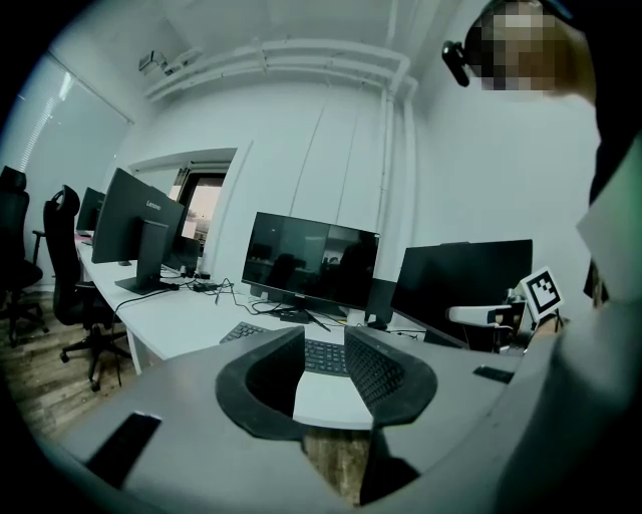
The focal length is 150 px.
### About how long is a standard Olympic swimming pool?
A standard Olympic swimming pool is 50 metres long.

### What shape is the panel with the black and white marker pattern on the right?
It is square.

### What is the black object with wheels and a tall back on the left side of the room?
An office chair

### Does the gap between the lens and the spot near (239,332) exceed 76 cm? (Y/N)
N

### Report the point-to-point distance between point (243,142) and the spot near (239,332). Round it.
about 134 cm

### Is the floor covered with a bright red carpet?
No, the floor has a wood-look surface.

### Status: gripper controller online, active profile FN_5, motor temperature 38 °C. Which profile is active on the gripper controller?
The active profile is FN_5.

